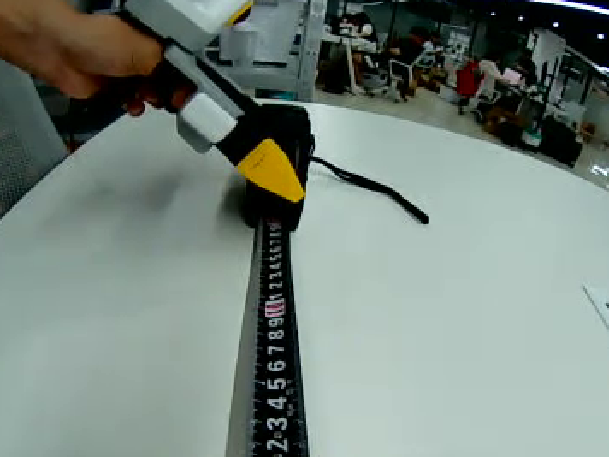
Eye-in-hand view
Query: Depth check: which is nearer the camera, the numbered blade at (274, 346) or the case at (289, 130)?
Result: numbered blade
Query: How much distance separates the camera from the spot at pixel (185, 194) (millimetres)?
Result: 315
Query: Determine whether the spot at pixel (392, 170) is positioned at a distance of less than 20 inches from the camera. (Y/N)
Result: Y
